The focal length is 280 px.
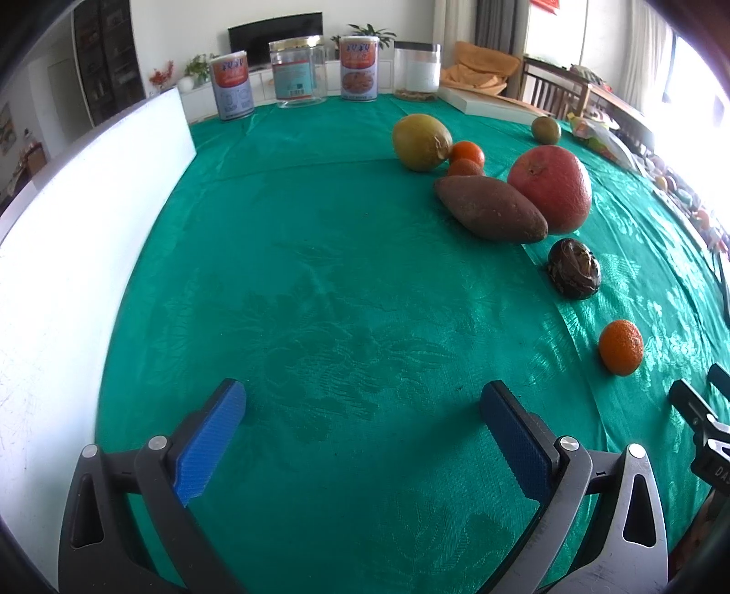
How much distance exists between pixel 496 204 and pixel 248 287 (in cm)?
15.2

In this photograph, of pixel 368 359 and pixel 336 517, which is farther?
pixel 368 359

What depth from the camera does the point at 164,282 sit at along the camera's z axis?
0.503 ft

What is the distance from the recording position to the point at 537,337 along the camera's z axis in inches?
5.04

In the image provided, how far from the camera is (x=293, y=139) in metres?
0.277

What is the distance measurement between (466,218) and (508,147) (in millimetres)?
224

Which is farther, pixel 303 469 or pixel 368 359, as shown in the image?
pixel 368 359

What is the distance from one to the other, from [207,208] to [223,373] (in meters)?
0.150

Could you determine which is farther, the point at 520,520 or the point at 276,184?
the point at 276,184

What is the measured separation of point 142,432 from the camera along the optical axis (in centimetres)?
9.7

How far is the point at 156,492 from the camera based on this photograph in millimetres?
43

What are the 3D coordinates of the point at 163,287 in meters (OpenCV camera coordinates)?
(-0.129, -0.010, 0.150)

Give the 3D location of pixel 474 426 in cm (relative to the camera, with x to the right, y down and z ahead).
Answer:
(4.8, 5.2, 10.4)

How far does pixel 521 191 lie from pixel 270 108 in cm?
43.5

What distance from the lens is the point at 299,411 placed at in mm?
110

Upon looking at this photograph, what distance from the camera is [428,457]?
98 mm

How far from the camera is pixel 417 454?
0.325 feet

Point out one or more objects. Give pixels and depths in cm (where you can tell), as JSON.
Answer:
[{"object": "small orange", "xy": [620, 347]}, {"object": "whole table", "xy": [319, 273], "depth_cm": 15.4}, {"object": "white box wall", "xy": [68, 255]}, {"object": "sweet potato", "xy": [491, 208], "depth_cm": 14.9}, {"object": "dark wrinkly fruit", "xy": [575, 269], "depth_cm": 13.2}, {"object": "big red fruit", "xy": [550, 189], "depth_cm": 13.9}]
